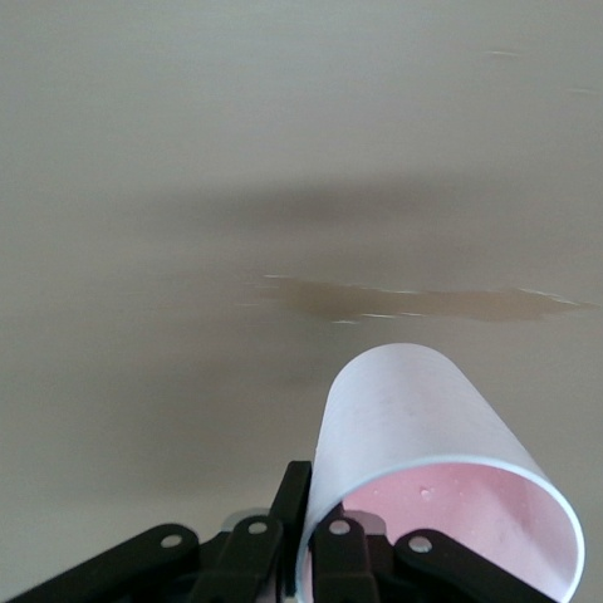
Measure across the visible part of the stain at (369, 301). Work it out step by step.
Physical size ≈ 25.7 cm
Endpoints: (264, 296), (563, 313)
Size in pixels = √((563 − 264)² + (313 − 296)²) = 299 px
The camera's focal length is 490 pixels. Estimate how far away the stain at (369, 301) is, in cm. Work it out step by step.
Depth = focal length × physical size / size in pixels = 490 × 25.7 / 299 = 42.1 cm
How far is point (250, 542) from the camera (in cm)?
11.2
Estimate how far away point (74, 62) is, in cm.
32.1
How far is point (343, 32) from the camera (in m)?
0.326
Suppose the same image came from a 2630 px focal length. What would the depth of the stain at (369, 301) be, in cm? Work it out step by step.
Depth = focal length × physical size / size in pixels = 2630 × 25.7 / 299 = 226.1 cm
